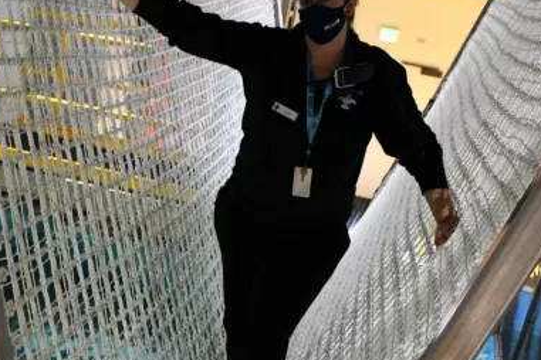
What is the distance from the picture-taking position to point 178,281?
2491mm

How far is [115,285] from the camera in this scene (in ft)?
6.46

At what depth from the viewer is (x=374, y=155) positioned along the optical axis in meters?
9.48

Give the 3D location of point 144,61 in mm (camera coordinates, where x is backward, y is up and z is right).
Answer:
(-2413, 365, -392)

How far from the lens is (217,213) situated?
220cm

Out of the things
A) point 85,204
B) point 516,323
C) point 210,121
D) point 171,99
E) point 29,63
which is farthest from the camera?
point 516,323

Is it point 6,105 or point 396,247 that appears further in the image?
point 396,247

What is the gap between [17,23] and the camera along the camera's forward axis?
1532mm

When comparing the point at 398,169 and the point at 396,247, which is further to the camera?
the point at 398,169

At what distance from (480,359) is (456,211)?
11.7 ft

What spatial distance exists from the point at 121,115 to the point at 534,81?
1.12m

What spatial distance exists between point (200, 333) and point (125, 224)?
29.2 inches

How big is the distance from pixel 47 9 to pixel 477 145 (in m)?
1.44

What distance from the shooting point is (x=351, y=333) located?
2.62m

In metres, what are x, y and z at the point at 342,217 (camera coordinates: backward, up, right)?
(-2.12, -0.10, 0.19)

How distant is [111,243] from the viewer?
1989 mm

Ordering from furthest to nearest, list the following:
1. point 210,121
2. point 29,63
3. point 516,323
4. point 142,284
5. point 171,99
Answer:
point 516,323 → point 210,121 → point 171,99 → point 142,284 → point 29,63

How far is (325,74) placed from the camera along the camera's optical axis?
6.66ft

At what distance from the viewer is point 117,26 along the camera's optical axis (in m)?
2.14

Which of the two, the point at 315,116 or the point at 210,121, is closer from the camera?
the point at 315,116

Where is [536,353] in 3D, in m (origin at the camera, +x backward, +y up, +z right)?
(-3.72, -0.80, 1.21)

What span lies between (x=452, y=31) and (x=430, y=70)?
437 millimetres

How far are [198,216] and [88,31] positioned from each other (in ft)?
3.49
